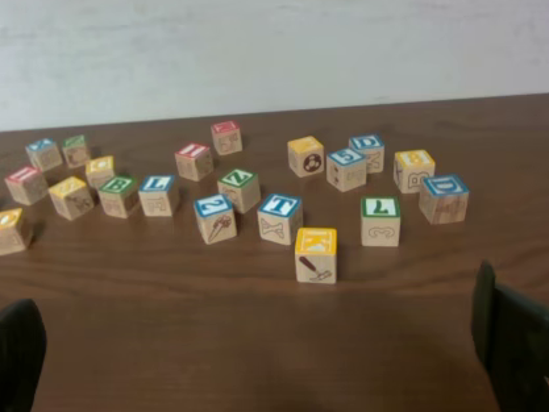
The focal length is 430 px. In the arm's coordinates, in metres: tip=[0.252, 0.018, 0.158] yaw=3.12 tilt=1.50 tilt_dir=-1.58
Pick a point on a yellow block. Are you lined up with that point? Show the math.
Yellow block: at (315, 238)
Spot straight below the gripper: below the image
Gap right in the image ≈ 0.034 m
Gap up in the image ≈ 0.194 m
Image right, in the arm's axes = (cos(yaw), sin(yaw)) = (cos(3.12), sin(3.12)) = (-1.000, 0.022)
Image up, in the arm's axes = (-sin(yaw), cos(yaw)) = (-0.022, -1.000)
Move = gap right × image right + gap up × image up = 0.034 × (-1.000, 0.022) + 0.194 × (-0.022, -1.000) = (-0.038, -0.193) m
Target = tip + move = (0.252, 0.018) + (-0.038, -0.193) = (0.214, -0.175) m
Length of the move = √((-0.038)² + (-0.193)²) = 0.197 m
Lined up (within 0.02 m)? 0.197 ≥ 0.02, so no
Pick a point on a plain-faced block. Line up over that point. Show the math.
Plain-faced block: at (444, 192)
Spot straight below the gripper: below the image
Gap right in the image ≈ 0.147 m
Gap up in the image ≈ 0.238 m
Image right, in the arm's axes = (cos(yaw), sin(yaw)) = (cos(3.12), sin(3.12)) = (-1.000, 0.022)
Image up, in the arm's axes = (-sin(yaw), cos(yaw)) = (-0.022, -1.000)
Move = gap right × image right + gap up × image up = 0.147 × (-1.000, 0.022) + 0.238 × (-0.022, -1.000) = (-0.152, -0.235) m
Target = tip + move = (0.252, 0.018) + (-0.152, -0.235) = (0.100, -0.217) m
Length of the move = √((-0.152)² + (-0.235)²) = 0.280 m
Lined up to begin with (within 0.02 m)? 0.280 ≥ 0.02, so no
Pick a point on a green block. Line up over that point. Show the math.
Green block: at (379, 206)
Spot straight below the gripper: below the image
Gap right in the image ≈ 0.091 m
Gap up in the image ≈ 0.228 m
Image right, in the arm's axes = (cos(yaw), sin(yaw)) = (cos(3.12), sin(3.12)) = (-1.000, 0.022)
Image up, in the arm's axes = (-sin(yaw), cos(yaw)) = (-0.022, -1.000)
Move = gap right × image right + gap up × image up = 0.091 × (-1.000, 0.022) + 0.228 × (-0.022, -1.000) = (-0.096, -0.226) m
Target = tip + move = (0.252, 0.018) + (-0.096, -0.226) = (0.156, -0.208) m
Length of the move = √((-0.096)² + (-0.226)²) = 0.246 m
Lined up to begin with (within 0.02 m)? 0.246 ≥ 0.02, so no
